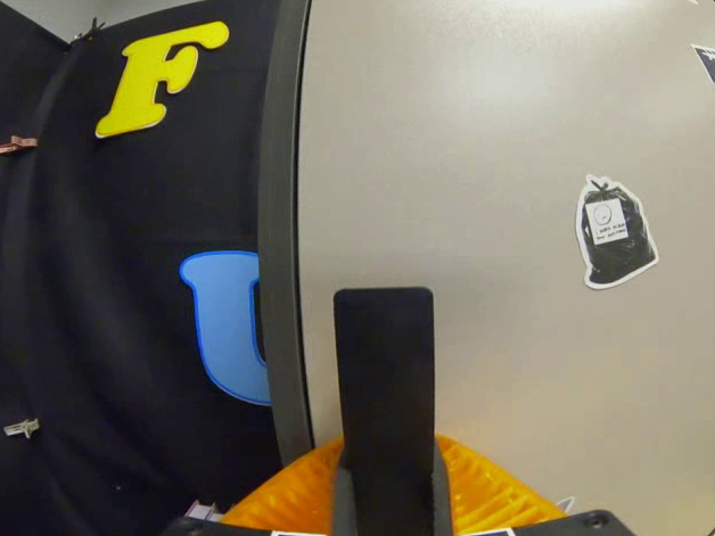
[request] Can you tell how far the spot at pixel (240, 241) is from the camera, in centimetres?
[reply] 62.8 centimetres
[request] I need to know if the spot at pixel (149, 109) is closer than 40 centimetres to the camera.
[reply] no
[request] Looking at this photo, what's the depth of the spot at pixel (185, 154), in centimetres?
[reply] 63.2 centimetres
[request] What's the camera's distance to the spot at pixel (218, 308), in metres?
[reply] 0.608 metres
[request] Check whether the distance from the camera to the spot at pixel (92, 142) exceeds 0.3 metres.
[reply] yes
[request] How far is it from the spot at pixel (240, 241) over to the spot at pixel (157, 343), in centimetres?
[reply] 26.9 centimetres
